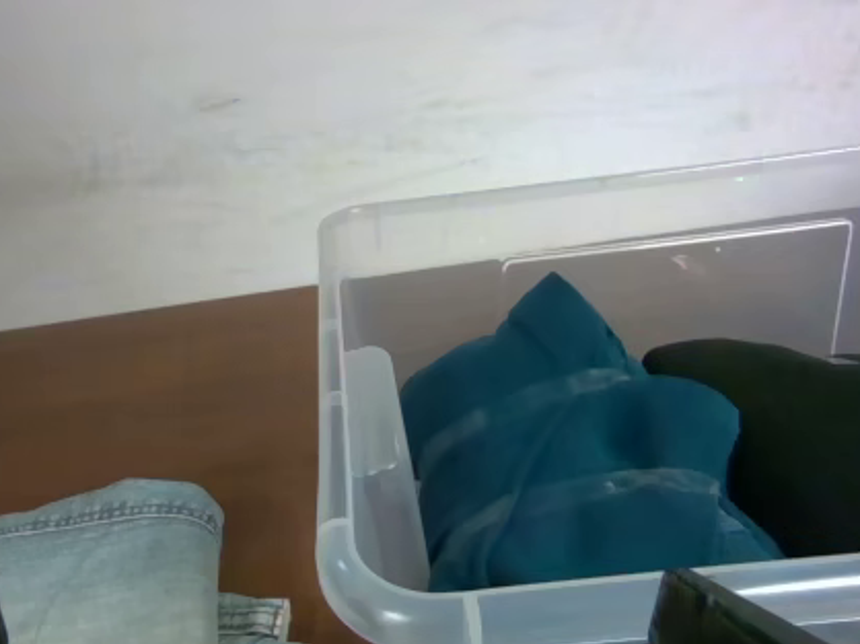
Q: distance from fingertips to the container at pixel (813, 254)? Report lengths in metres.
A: 0.400
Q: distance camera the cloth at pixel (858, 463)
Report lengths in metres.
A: 0.246
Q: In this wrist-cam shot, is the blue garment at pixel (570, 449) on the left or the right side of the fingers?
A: right
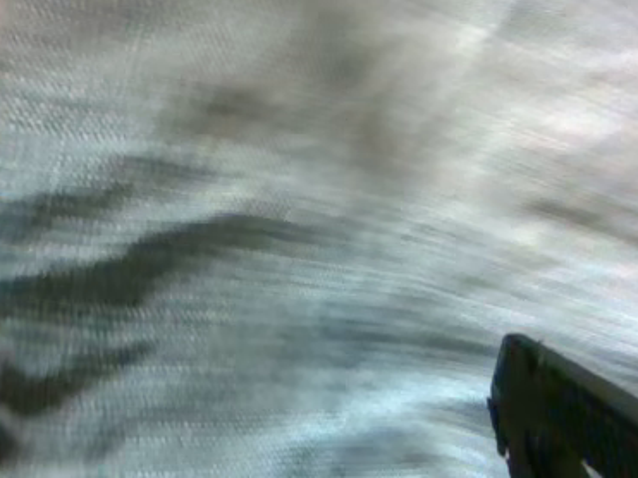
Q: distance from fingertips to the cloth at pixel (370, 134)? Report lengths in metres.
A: 0.060
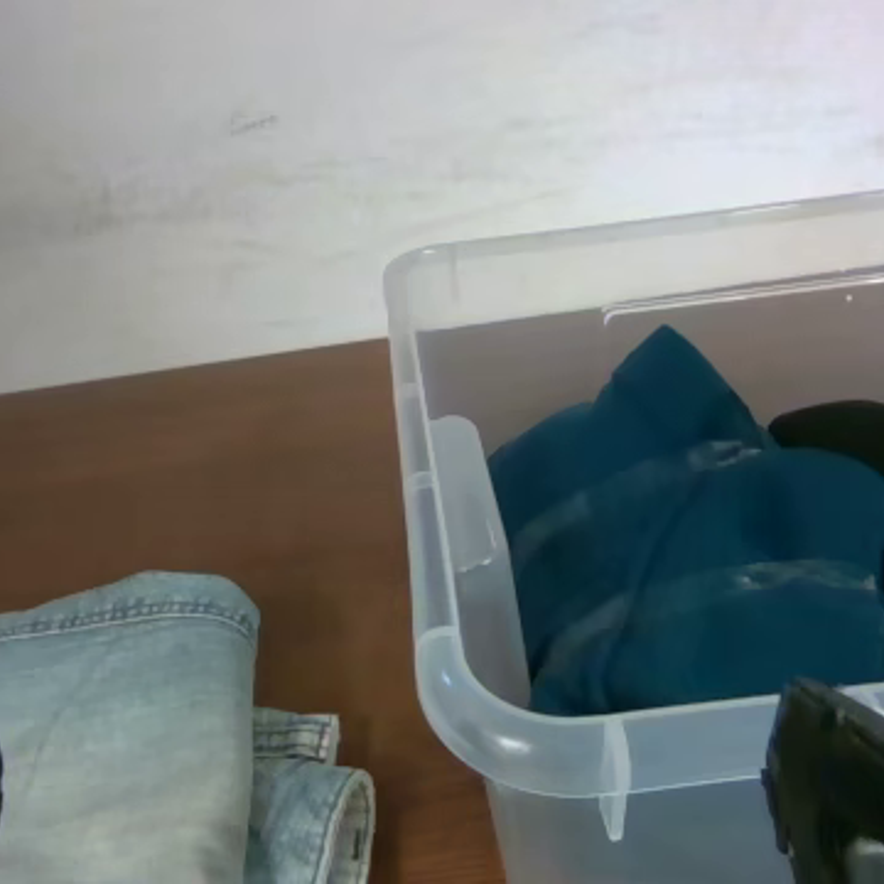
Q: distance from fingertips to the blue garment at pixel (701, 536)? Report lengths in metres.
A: 0.202
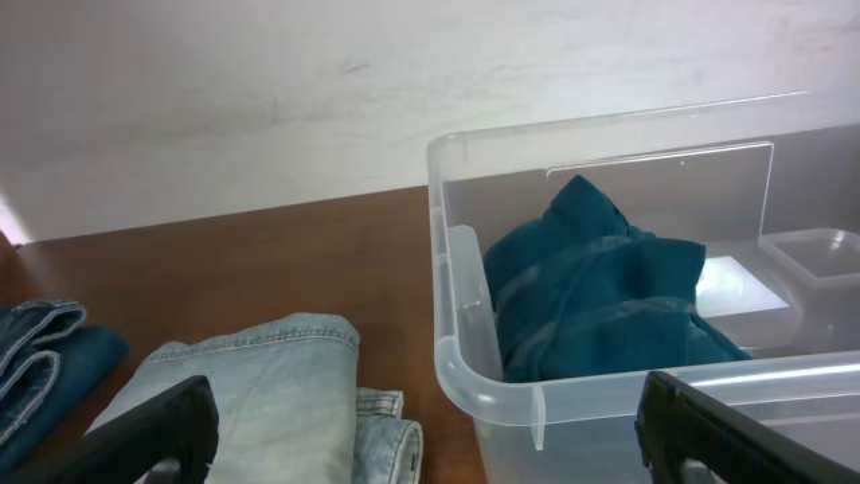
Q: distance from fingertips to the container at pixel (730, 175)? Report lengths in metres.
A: 0.393
